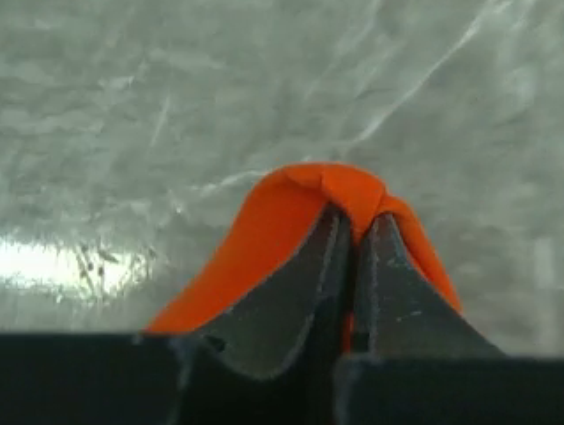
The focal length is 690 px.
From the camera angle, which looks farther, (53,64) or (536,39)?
(536,39)

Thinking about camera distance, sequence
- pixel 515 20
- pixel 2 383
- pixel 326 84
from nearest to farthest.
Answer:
pixel 2 383
pixel 326 84
pixel 515 20

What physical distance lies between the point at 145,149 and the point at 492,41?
0.724 feet

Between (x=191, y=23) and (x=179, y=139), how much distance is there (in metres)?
0.066

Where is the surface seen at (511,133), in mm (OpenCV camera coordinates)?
(143, -49, 415)

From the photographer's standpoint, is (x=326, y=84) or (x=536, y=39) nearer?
(x=326, y=84)

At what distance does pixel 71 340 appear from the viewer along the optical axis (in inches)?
1.46

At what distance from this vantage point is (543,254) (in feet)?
1.345

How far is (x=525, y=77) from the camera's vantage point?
42.1 cm

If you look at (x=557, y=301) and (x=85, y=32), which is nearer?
(x=85, y=32)

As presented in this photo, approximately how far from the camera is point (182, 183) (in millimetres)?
379

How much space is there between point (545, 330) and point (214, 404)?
0.399m

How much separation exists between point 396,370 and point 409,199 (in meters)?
0.372

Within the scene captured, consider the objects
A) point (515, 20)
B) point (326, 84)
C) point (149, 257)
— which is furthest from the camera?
point (515, 20)

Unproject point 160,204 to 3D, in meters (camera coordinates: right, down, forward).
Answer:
(-0.062, -0.005, 0.376)

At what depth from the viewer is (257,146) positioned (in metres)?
0.387

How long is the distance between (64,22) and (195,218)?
12.5 cm

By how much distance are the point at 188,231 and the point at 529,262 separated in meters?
0.201

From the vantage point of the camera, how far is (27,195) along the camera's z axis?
14.40 inches

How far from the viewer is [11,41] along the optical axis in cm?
37.2

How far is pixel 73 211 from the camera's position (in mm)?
368

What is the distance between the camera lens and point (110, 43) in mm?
380

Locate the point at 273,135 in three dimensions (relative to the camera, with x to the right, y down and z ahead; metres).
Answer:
(-0.004, -0.043, 0.390)
